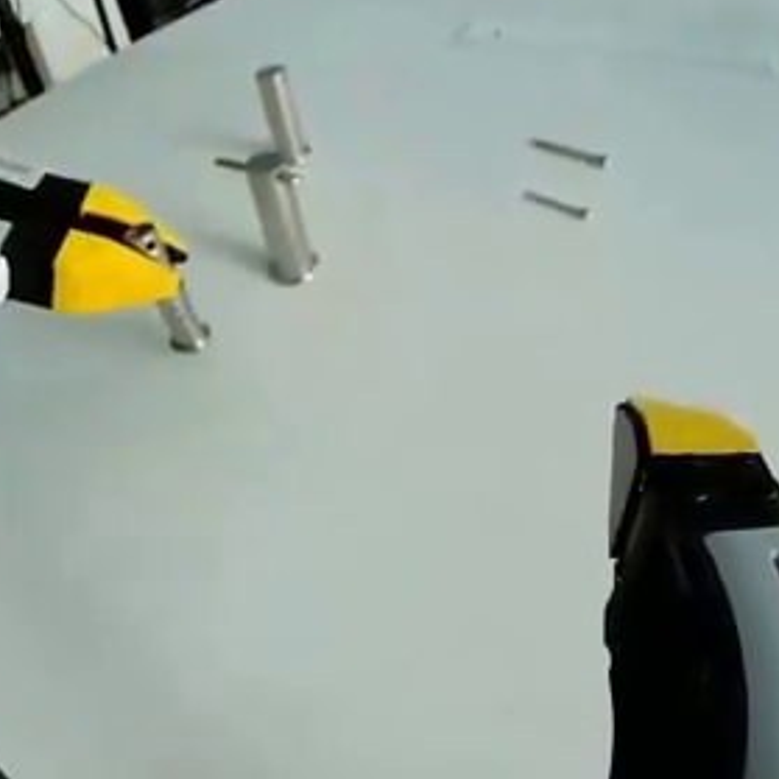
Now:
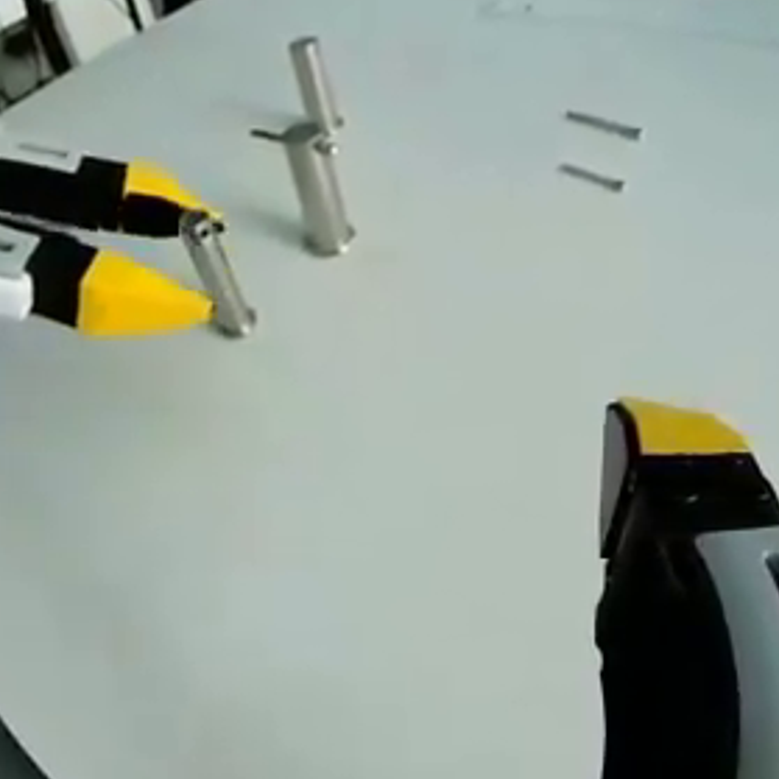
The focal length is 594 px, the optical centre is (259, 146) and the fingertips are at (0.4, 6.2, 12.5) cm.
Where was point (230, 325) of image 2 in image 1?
[185, 341]
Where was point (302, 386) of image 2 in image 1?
[269, 408]
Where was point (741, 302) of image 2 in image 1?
[711, 326]
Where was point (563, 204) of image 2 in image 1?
[533, 229]
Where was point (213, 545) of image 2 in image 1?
[186, 559]
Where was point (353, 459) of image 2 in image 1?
[319, 479]
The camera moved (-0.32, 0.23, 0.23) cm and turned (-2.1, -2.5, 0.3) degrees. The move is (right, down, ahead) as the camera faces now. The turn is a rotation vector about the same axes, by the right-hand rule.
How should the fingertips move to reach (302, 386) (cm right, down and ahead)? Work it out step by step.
In image 1: (269, 408)
Lens distortion: too large to triangulate
Depth ~ 21.8 cm
Right of the camera ~ 1.7 cm
Down from the camera ~ 9.4 cm
From the fingertips = (right, down, depth) - fingertips = (1.7, 9.4, 21.8) - (0.4, 6.2, 12.5) = (1.3, 3.2, 9.3) cm
Between the fingers? no
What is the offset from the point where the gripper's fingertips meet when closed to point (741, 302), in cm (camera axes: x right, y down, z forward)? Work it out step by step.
In image 1: (711, 326)
Lens distortion: too large to triangulate
Depth ~ 17.4 cm
Right of the camera ~ 19.4 cm
Down from the camera ~ 6.3 cm
From the fingertips = (right, down, depth) - fingertips = (19.4, 6.3, 17.4) - (0.4, 6.2, 12.5) = (19.0, 0.1, 4.9) cm
Between the fingers? no
